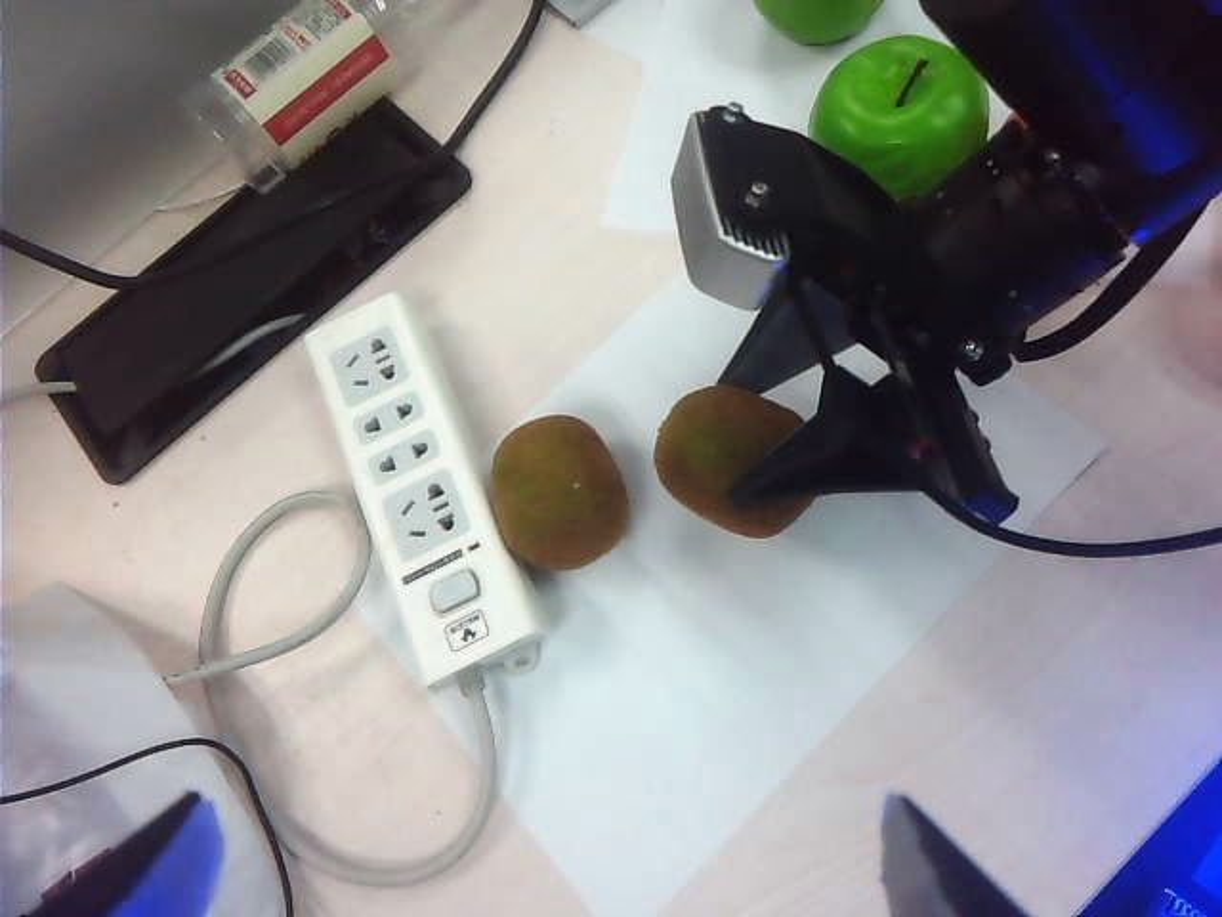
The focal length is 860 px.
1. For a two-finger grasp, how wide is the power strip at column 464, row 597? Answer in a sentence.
The width of the power strip at column 464, row 597 is 5.5 cm.
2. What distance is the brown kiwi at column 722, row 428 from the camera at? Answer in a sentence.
Measured from the camera, the brown kiwi at column 722, row 428 is 34.2 cm away.
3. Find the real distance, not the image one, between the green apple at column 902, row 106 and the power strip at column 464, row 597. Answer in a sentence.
Measured in 3D, the distance from the green apple at column 902, row 106 to the power strip at column 464, row 597 is 28.9 cm.
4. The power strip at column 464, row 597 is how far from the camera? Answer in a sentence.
The z-distance from the camera to the power strip at column 464, row 597 is 37.8 cm.
